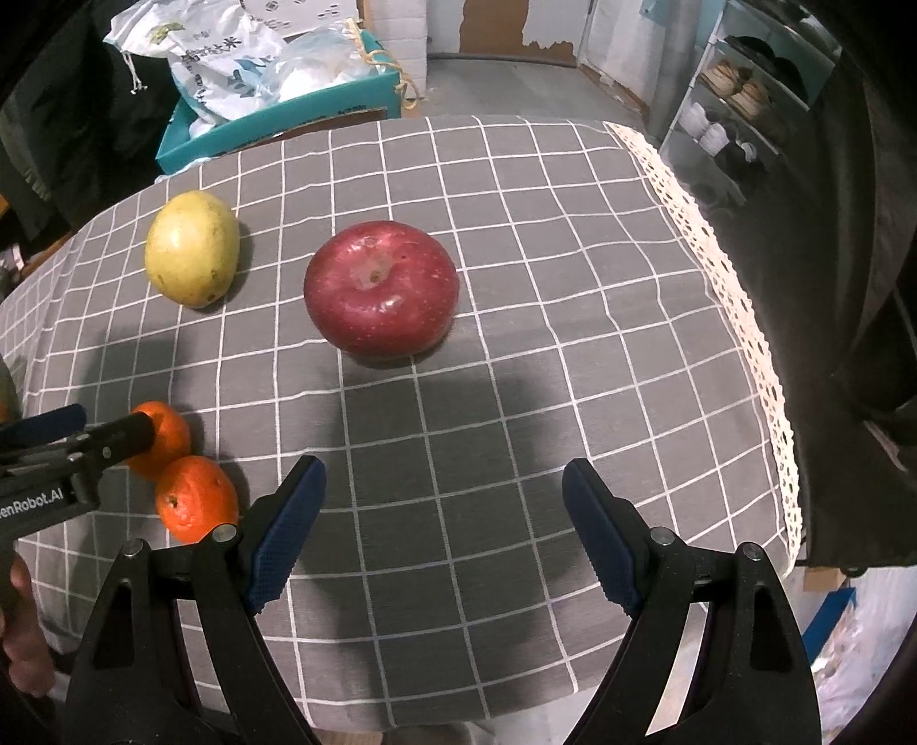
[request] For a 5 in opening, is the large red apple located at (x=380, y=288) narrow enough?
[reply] yes
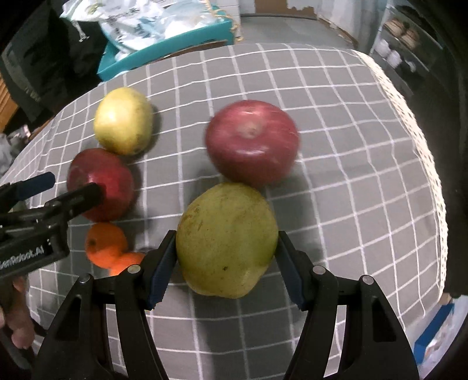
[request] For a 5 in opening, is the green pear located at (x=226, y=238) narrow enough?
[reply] yes
